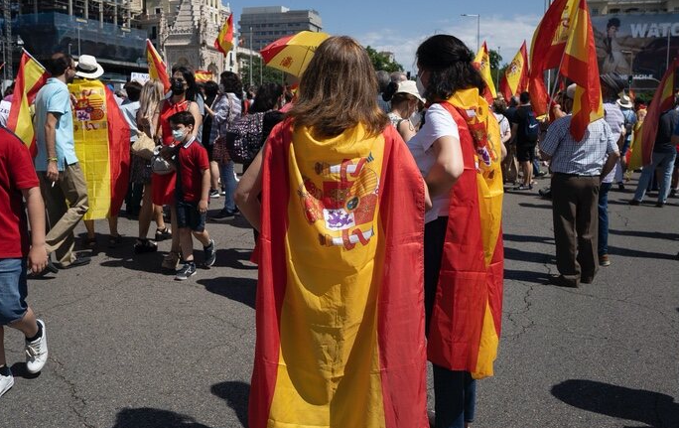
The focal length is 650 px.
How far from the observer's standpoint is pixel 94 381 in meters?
3.95

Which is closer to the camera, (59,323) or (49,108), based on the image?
(59,323)

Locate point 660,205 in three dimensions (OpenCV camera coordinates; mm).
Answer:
(6005, -178, 12309)

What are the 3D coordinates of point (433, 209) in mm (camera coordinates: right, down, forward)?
(435, -25, 3024)

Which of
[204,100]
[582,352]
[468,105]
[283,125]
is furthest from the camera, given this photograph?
[204,100]

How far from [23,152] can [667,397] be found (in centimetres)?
409

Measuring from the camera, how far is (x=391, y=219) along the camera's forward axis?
257cm

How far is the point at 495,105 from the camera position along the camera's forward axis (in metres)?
13.0

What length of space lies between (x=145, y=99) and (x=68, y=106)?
1.55 meters

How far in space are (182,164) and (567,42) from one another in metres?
3.93

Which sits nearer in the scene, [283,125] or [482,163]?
[283,125]

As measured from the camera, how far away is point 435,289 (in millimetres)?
3058

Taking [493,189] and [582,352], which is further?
[582,352]

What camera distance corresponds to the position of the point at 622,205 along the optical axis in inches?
492

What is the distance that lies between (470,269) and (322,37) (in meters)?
2.65

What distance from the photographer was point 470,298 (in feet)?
9.90

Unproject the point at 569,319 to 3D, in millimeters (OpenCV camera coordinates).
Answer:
(1905, 869, 5479)

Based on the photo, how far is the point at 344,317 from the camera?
2581mm

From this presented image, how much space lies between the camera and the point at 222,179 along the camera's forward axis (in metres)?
9.62

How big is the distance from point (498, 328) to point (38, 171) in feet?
16.4

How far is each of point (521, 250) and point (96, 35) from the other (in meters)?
73.4

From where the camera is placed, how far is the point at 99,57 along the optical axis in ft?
240

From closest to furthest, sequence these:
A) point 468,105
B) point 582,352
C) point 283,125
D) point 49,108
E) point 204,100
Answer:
point 283,125 → point 468,105 → point 582,352 → point 49,108 → point 204,100
